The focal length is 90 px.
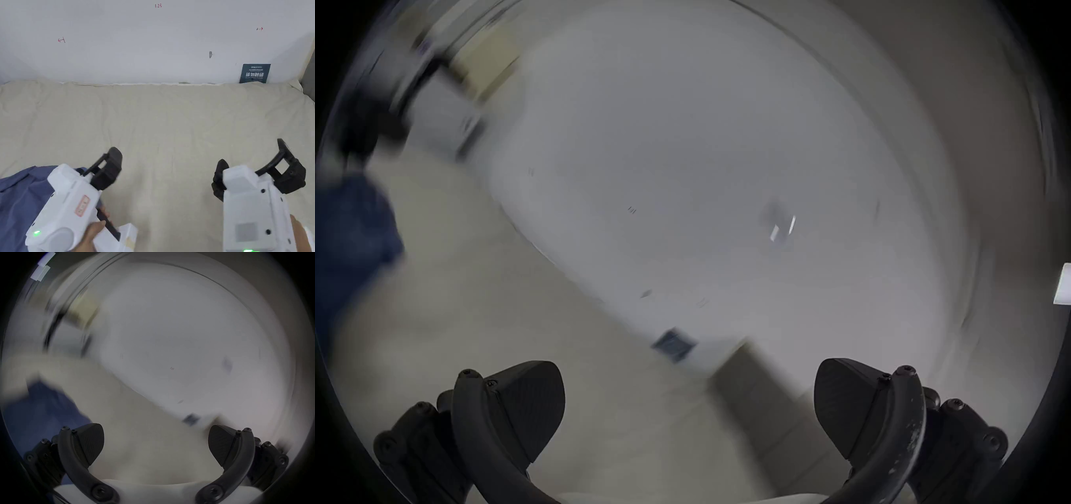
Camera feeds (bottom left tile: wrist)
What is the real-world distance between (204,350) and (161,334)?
600mm

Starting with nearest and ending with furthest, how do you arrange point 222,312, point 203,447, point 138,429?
point 138,429 < point 203,447 < point 222,312

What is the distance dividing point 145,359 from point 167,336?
1.337 feet

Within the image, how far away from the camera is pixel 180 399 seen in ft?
3.818

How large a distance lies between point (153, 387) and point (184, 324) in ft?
3.087

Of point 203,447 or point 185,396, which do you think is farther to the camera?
point 185,396

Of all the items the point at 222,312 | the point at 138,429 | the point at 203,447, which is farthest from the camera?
the point at 222,312

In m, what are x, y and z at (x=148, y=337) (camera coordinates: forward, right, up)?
(1.109, -0.115, 0.518)

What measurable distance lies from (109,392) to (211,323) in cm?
149.7

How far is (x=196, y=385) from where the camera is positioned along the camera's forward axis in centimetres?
114.9

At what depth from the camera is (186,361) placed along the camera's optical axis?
3.690ft

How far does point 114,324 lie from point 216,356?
151.2 cm

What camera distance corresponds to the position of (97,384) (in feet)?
1.867

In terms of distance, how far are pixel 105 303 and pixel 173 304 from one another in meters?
1.126

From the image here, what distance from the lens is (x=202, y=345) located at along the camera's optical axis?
110.1 centimetres

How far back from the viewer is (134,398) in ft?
2.668

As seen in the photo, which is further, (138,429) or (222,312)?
(222,312)

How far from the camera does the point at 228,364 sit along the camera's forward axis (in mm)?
1115

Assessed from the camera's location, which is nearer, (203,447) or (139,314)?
(203,447)

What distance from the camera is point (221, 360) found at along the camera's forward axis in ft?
3.653

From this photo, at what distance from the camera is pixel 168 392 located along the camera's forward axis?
1.158 meters

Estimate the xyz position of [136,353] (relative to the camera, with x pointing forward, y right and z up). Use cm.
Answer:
(112.8, -26.7, 31.9)

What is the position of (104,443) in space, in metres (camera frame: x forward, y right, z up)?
(0.253, -0.196, -0.241)
